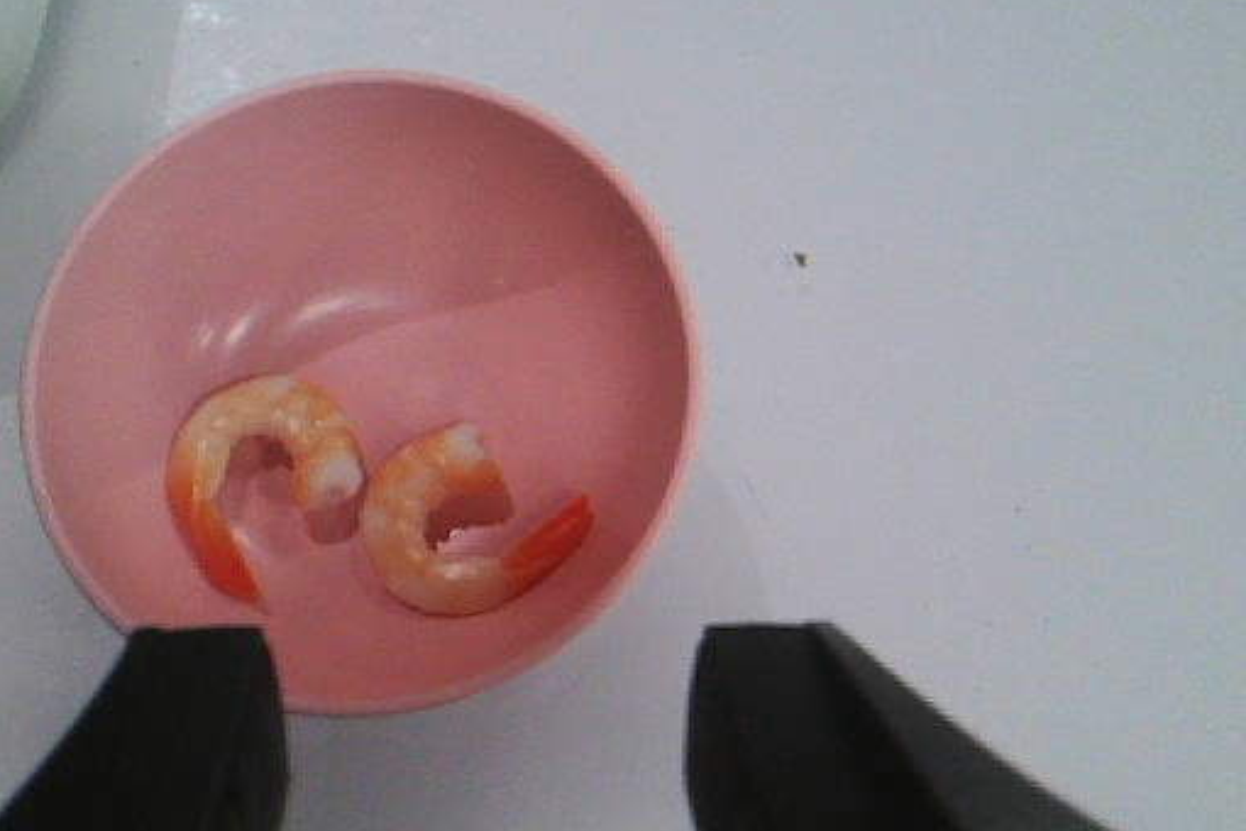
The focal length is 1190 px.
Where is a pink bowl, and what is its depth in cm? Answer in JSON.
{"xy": [406, 243], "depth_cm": 28.4}
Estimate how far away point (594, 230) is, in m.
0.253
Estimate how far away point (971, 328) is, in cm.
29.1
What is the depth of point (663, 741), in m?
0.263
